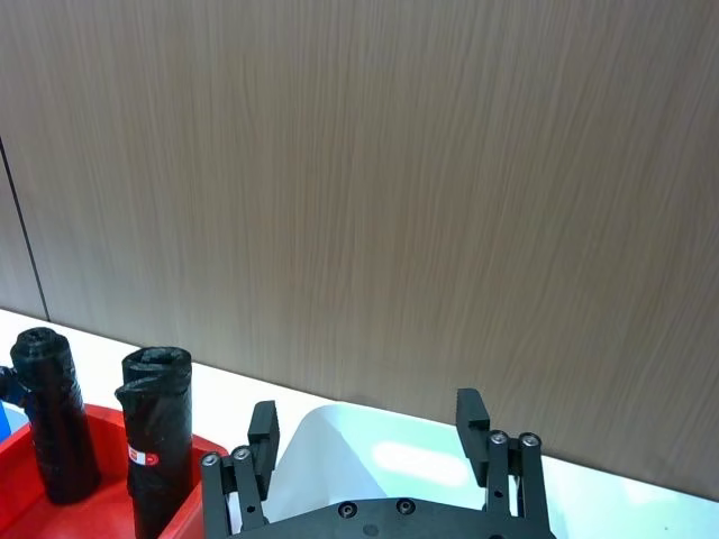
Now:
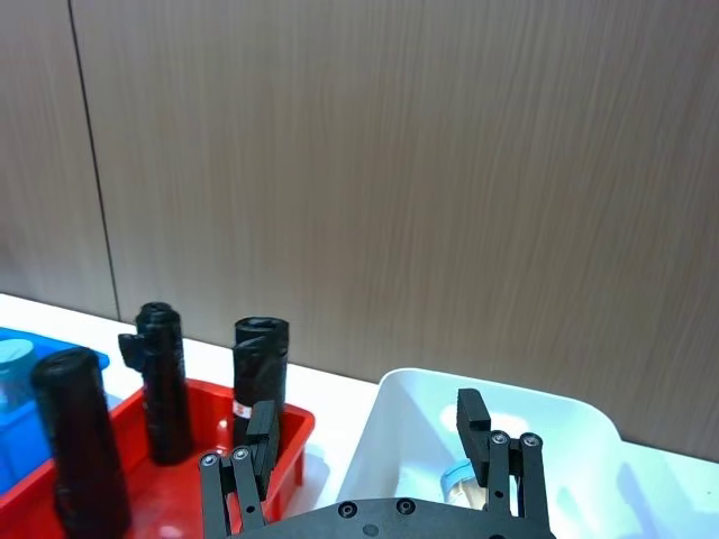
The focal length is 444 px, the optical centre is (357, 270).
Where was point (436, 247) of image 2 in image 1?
[379, 254]
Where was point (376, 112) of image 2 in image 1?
[308, 98]
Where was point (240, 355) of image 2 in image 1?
[127, 397]
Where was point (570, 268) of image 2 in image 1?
[527, 283]
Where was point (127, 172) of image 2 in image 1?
[36, 157]
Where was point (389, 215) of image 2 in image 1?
[326, 216]
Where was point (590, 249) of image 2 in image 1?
[550, 263]
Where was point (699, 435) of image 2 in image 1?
[659, 461]
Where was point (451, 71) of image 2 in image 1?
[391, 50]
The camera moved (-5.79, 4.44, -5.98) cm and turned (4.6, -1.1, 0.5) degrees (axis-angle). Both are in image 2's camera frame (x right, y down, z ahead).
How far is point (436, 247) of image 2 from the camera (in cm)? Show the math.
Same point in image 1: (379, 254)
Lens distortion: small
Corrected for the turn = (379, 254) rotated by (-4.6, 1.1, -0.5) degrees = (388, 289)
Disparity in x = 388 − 436 = -48 px
Pixels from centre = 388 − 357 = 31 px
Depth = (focal length × move right − pixels from centre × move ahead) / disparity = (444 × (-5.79) − 31 × (-5.98)) / (-48) = (-2570.76 − (-185.38)) / (-48) = -2385.38 / (-48) = 49.7 cm
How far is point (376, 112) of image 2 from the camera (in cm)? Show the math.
Same point in image 1: (308, 98)
Lens distortion: small
Corrected for the turn = (308, 98) rotated by (-4.6, 1.1, -0.5) degrees = (317, 139)
Disparity in x = 317 − 376 = -59 px
Pixels from centre = 317 − 357 = -40 px
Depth = (focal length × move right − pixels from centre × move ahead) / disparity = (444 × (-5.79) − (-40) × (-5.98)) / (-59) = (-2570.76 − 239.2) / (-59) = -2809.96 / (-59) = 47.6 cm
